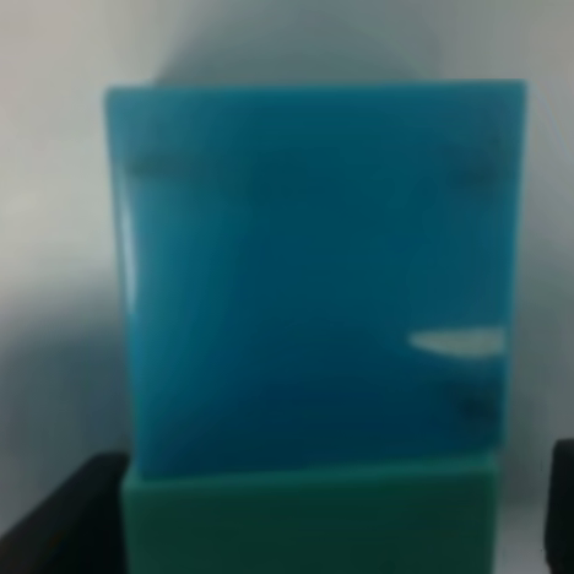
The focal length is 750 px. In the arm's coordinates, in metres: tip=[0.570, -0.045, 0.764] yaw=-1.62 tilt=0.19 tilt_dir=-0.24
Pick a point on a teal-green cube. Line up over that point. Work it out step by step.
Teal-green cube: pixel (307, 528)
Where the gripper would land: (324, 481)
Offset right in the picture ≈ -0.005 m
Offset up in the picture ≈ 0.010 m (as if seen from straight overhead; perspective puts the point's pixel below the landing spot)
Picture right, in the arm's axes = (cos(yaw), sin(yaw)) = (cos(-1.62), sin(-1.62)) = (-0.049, -0.999)
Picture up, in the arm's axes = (-sin(yaw), cos(yaw)) = (0.999, -0.049)
Move = offset right × picture right + offset up × picture up = -0.005 × (-0.049, -0.999) + 0.010 × (0.999, -0.049) = (0.010, 0.005) m
Goal = tip + move = (0.570, -0.045) + (0.010, 0.005) = (0.580, -0.040) m
Length of the move = √(0.010² + 0.005²) = 0.011 m
Already lined up (within 0.02 m)? 0.011 < 0.02, so yes
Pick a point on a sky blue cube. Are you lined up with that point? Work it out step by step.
Sky blue cube: pixel (313, 276)
Where the gripper would land: (324, 481)
Offset right in the picture ≈ -0.005 m
Offset up in the picture ≈ 0.040 m
Picture right, in the arm's axes = (cos(yaw), sin(yaw)) = (cos(-1.62), sin(-1.62)) = (-0.049, -0.999)
Picture up, in the arm's axes = (-sin(yaw), cos(yaw)) = (0.999, -0.049)
Move = offset right × picture right + offset up × picture up = -0.005 × (-0.049, -0.999) + 0.040 × (0.999, -0.049) = (0.040, 0.003) m
Goal = tip + move = (0.570, -0.045) + (0.040, 0.003) = (0.610, -0.042) m
Length of the move = √(0.040² + 0.003²) = 0.040 m
Lined up (within 0.02 m)? 0.040 ≥ 0.02, so no
